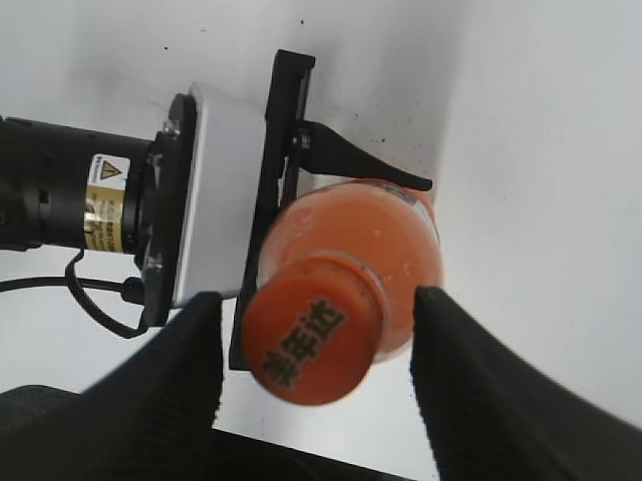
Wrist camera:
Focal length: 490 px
Any idea how wide the orange cap is?
~1.3 in
What depth does the camera see the orange cap at?
~4.0 in
